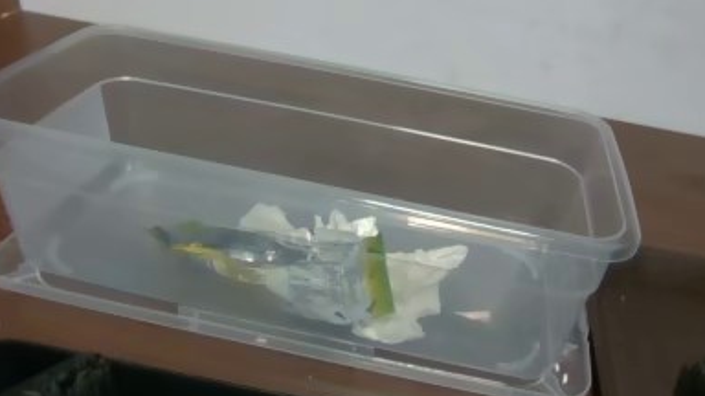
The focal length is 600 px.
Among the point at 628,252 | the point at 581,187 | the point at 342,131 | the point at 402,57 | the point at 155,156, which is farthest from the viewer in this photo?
the point at 402,57

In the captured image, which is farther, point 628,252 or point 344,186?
point 344,186

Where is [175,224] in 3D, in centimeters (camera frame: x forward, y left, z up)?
(29.4, 8.5, -1.3)

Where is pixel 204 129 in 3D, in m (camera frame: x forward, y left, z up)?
(0.397, 0.096, 0.045)

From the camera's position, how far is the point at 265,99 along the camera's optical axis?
377mm

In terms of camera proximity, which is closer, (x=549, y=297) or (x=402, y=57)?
(x=549, y=297)

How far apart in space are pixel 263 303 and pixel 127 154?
102 millimetres

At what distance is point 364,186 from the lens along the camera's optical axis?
15.41 inches

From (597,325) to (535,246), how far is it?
121 millimetres

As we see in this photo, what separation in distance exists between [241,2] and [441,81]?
222 mm

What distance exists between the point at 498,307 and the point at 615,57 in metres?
0.378

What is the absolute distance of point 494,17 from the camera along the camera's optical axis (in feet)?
1.842

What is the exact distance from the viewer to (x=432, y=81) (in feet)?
2.000

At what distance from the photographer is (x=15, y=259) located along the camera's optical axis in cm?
35.3

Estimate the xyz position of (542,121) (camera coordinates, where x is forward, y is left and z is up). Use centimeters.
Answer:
(34.0, -11.1, 4.4)

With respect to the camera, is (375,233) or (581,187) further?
(581,187)

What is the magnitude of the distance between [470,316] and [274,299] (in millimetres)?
100

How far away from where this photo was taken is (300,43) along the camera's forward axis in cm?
62.5

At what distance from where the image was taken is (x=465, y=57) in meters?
0.589

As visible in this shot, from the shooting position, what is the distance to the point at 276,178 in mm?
255

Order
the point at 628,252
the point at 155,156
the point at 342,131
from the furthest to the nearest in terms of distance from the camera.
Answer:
1. the point at 342,131
2. the point at 155,156
3. the point at 628,252

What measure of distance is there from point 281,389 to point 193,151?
0.184 meters

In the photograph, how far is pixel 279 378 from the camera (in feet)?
0.976
